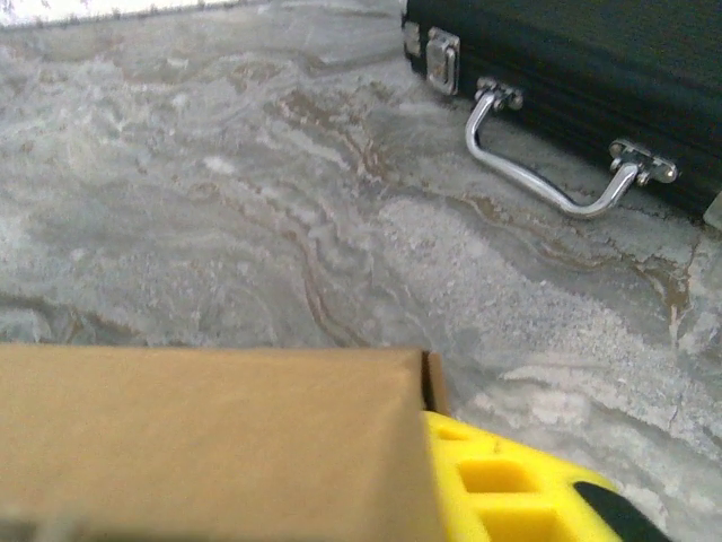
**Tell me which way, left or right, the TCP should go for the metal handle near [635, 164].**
Right

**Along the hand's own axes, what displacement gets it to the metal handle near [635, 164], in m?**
0.138 metres to the right, 0.027 metres up and 0.153 metres forward

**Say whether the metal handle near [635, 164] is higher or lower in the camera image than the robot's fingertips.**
Higher

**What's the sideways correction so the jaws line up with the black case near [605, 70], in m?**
0.121 metres to the right

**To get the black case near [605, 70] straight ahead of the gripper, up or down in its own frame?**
Up

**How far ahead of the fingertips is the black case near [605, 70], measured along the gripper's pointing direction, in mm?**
171 millimetres

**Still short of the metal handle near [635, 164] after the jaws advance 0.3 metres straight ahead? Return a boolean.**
False

